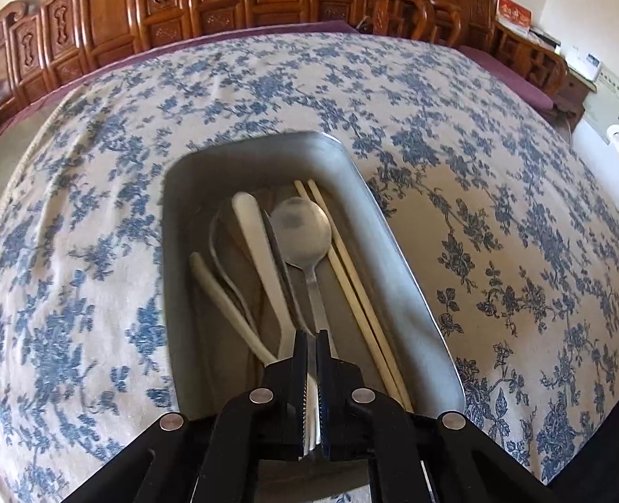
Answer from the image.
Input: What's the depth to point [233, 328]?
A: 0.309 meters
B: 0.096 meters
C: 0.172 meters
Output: C
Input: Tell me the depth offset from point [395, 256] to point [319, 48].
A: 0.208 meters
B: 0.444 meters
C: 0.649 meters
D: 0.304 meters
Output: D
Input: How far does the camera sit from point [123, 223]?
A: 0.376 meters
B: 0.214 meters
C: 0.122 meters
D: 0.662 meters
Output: B
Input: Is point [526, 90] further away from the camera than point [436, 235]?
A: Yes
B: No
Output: A
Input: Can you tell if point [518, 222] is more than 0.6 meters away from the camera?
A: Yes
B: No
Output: B
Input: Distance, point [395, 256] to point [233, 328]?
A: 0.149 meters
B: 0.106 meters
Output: B
